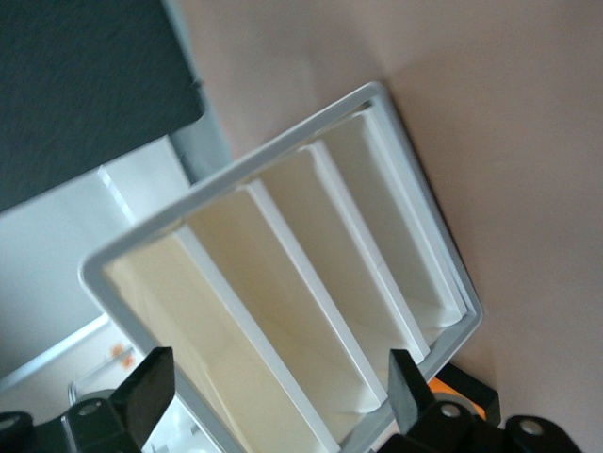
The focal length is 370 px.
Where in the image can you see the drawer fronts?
(283, 274)

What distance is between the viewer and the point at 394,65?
322 millimetres

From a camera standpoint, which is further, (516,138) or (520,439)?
(516,138)

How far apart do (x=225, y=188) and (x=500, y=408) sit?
471mm

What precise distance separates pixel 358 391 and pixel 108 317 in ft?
0.830

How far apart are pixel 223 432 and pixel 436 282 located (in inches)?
10.60

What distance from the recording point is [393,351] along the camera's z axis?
0.146 metres

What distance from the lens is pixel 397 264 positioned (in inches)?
17.57

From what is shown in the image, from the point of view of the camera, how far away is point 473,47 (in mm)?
260

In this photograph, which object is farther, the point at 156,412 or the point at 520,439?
the point at 156,412

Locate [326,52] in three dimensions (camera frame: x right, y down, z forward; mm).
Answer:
(23, -186, 381)

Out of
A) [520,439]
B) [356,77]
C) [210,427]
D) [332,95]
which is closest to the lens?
[520,439]

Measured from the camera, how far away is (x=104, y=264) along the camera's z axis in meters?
0.237

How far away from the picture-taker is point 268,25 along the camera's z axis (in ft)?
1.425

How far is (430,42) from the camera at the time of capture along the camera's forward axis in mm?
284

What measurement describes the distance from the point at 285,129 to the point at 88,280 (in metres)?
0.374

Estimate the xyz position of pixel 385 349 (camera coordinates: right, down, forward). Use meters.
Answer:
(0.094, 0.137, 0.419)

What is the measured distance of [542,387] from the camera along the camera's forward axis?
15.67 inches
